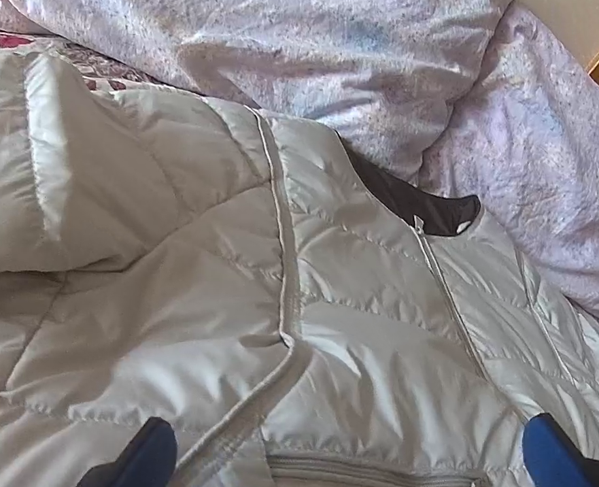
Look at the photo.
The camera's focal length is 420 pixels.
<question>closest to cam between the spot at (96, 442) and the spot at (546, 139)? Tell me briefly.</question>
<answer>Should be the spot at (96, 442).</answer>
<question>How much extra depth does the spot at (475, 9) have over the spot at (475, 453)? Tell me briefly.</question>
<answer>It's 10.2 in farther away.</answer>
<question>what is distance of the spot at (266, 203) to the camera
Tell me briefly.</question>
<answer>About 11.3 in from the camera.</answer>
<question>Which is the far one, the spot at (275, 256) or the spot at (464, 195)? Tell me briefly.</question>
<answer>The farther one is the spot at (464, 195).</answer>
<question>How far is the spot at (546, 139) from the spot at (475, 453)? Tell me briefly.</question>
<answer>Roughly 18.3 in.</answer>
